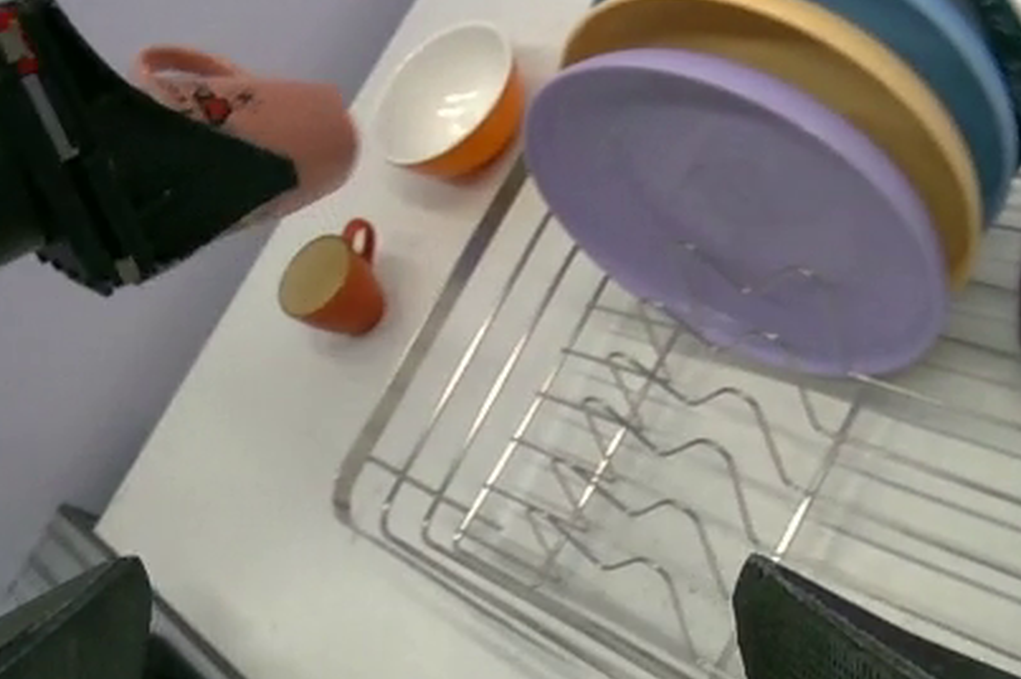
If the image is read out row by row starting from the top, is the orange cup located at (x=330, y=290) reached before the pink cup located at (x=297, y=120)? no
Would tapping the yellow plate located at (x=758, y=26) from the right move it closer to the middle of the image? yes
